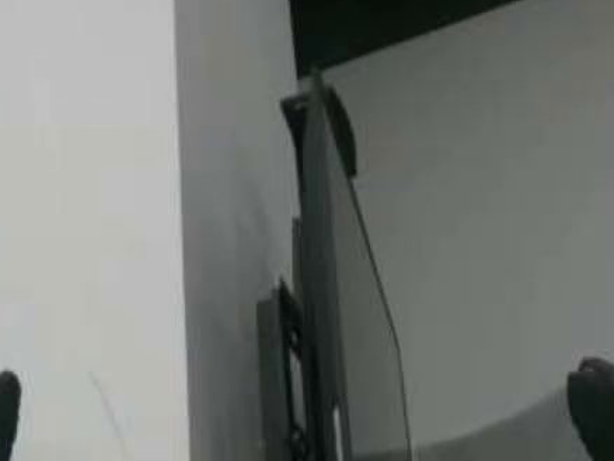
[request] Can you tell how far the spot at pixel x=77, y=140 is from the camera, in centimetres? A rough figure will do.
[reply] 99
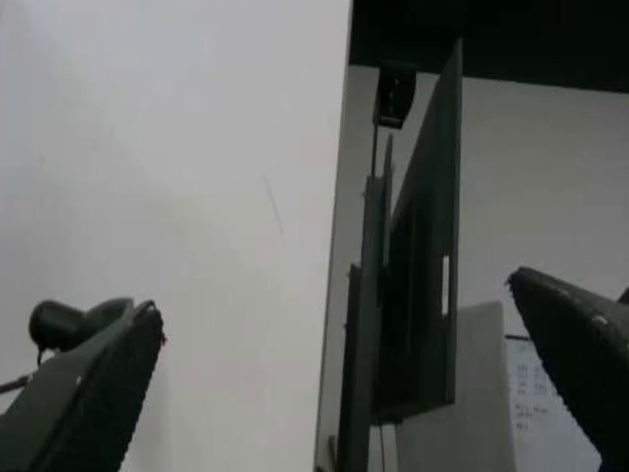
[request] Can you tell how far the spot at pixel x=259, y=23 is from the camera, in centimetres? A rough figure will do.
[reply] 91
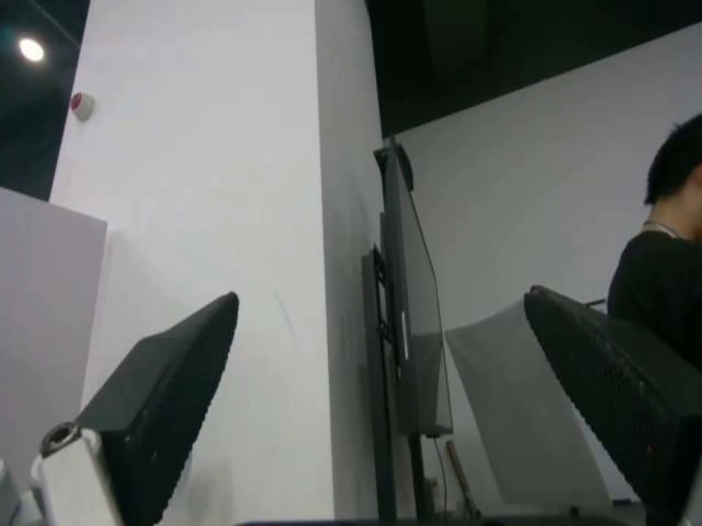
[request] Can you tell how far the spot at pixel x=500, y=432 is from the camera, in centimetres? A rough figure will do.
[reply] 167
